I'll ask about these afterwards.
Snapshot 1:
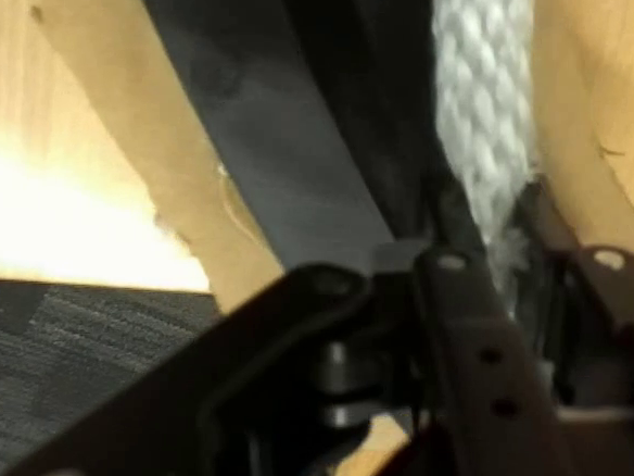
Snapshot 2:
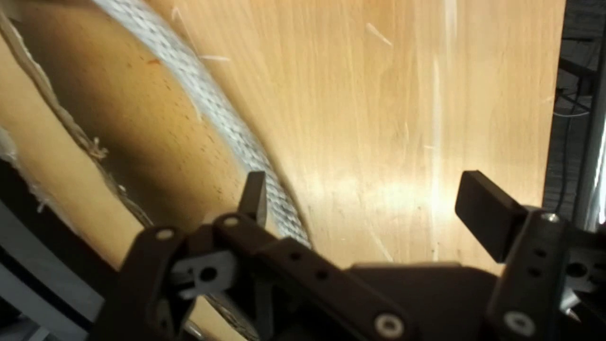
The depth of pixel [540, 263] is 87 mm.
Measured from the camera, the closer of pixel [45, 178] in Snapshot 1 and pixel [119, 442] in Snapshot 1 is pixel [119, 442] in Snapshot 1.
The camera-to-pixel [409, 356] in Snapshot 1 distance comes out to 105 mm.
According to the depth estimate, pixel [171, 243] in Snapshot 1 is 261 mm from the camera.
